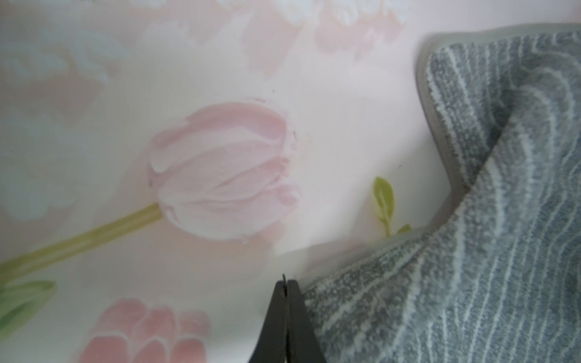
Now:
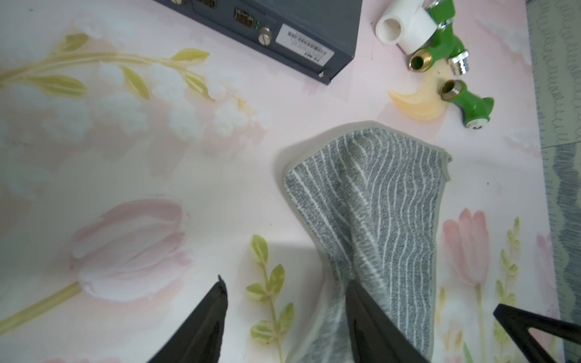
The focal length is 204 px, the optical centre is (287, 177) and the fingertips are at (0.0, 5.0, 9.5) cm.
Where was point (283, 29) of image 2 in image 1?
out of view
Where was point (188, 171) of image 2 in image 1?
[295, 69]
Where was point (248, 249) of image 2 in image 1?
[369, 195]
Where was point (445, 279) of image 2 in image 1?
out of view
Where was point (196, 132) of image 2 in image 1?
[309, 14]
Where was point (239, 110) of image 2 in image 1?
out of view
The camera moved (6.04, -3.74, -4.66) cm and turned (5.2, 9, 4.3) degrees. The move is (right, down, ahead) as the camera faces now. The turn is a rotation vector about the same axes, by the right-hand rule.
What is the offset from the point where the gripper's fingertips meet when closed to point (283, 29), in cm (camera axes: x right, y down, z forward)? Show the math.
In image 1: out of view, so can't triangulate
Estimated depth ≈ 16.5 cm
Right of the camera ≈ -0.3 cm
Down from the camera ≈ -11.3 cm
Offset = (right, down, depth) - fingertips = (-0.3, -11.3, 16.5) - (0.0, 5.0, 9.5) = (-0.3, -16.3, 7.0) cm
Between the fingers? no
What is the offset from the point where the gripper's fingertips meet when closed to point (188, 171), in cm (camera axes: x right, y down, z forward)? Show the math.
In image 1: (295, 69)
Lens distortion: small
Without the rotation = (295, 69) rotated by (-5.2, -9, -4.3) degrees = (256, 92)
Parallax in y = 92 - 171 = -79 px
Pixels from centre = 92 - 177 = -85 px
Depth = (focal length * move down - pixels from centre * move ahead) / parallax = (204 * (-3.74) - (-85) * (-4.66)) / (-79) = (-762.96 - 396.1) / (-79) = -1159.06 / (-79) = 14.7 cm
Right of the camera = (x - centre x) * depth / focal length = (188 - 287) * 14.7 / 204 = -7.1 cm
Down from the camera = (y - centre y) * depth / focal length = (171 - 177) * 14.7 / 204 = -0.4 cm
Offset = (right, down, depth) - fingertips = (-7.1, -0.4, 14.7) - (0.0, 5.0, 9.5) = (-7.1, -5.4, 5.2) cm
Between the fingers? no
